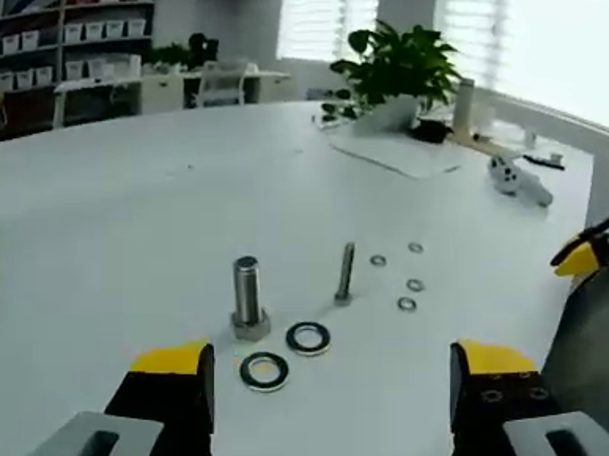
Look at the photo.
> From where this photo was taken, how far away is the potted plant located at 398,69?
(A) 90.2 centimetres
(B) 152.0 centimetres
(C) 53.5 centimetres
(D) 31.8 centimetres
A
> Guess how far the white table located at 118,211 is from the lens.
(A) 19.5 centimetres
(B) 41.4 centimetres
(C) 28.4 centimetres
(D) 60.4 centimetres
B
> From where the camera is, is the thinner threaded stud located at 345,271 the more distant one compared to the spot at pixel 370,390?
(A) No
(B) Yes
B
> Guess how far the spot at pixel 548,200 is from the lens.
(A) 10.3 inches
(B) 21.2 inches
B
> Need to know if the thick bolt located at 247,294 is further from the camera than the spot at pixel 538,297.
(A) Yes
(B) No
B
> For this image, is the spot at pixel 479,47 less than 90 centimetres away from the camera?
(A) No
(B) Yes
A
